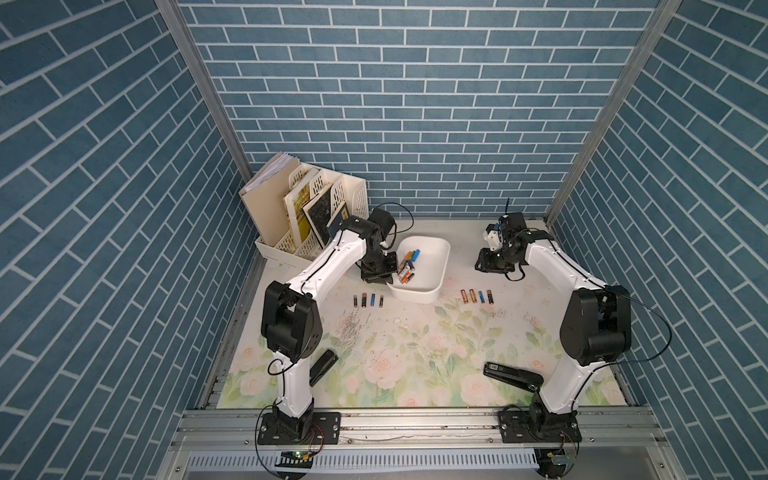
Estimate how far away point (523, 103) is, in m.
0.909
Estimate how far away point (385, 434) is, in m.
0.748
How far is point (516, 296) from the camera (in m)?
1.027
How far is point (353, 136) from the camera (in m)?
0.990
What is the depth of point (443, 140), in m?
0.999
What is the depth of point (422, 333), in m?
0.920
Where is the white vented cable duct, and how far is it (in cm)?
(195, 461), 71.1 cm
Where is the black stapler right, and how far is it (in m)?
(531, 381), 0.794 m
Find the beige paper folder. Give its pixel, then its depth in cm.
(264, 195), 91.2 cm
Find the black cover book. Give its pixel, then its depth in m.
(317, 211), 0.995 m
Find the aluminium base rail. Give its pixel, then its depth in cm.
(197, 427), 76.2 cm
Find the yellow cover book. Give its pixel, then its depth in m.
(294, 201), 0.916 m
